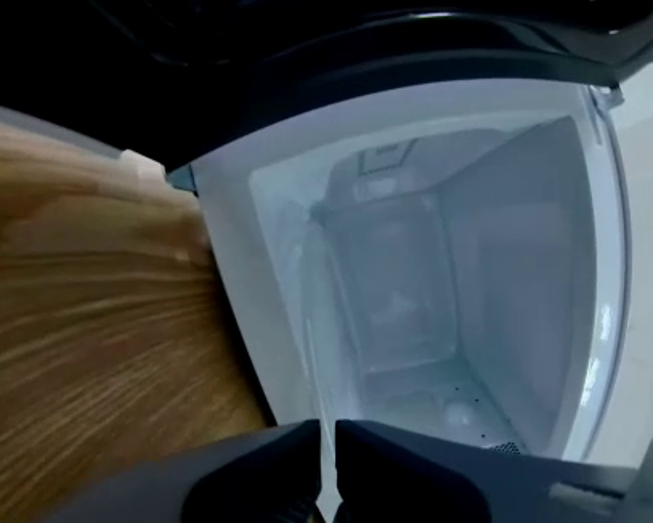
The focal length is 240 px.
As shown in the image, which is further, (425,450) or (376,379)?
(376,379)

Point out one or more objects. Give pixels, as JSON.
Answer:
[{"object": "turntable plate", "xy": [321, 377]}]

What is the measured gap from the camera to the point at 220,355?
108mm

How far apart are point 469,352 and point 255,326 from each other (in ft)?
0.997

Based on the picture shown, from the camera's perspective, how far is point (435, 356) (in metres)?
0.318

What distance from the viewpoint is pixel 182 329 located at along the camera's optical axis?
0.090 meters

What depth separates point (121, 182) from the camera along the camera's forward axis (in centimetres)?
7.7

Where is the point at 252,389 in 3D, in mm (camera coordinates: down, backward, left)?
(73, -124, 43)

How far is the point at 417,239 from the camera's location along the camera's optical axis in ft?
1.104

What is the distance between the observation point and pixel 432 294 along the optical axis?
33.1 centimetres

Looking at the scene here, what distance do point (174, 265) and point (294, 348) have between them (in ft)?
0.218

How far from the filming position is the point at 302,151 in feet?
0.320

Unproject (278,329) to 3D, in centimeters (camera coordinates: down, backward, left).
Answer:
(3.1, -10.5, 2.2)

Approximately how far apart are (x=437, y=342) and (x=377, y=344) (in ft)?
0.292

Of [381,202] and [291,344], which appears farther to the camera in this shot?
[381,202]

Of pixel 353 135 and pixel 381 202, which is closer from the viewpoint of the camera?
pixel 353 135

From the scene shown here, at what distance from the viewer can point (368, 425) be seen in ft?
0.270

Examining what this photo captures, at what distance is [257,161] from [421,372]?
1.078 feet
